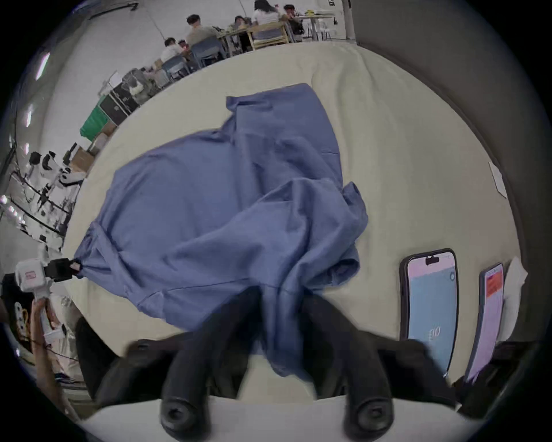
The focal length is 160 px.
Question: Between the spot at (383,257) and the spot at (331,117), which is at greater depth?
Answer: The spot at (331,117)

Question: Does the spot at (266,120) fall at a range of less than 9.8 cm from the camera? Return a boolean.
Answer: False

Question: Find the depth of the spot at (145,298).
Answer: 13 cm

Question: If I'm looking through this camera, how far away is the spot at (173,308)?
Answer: 12 cm

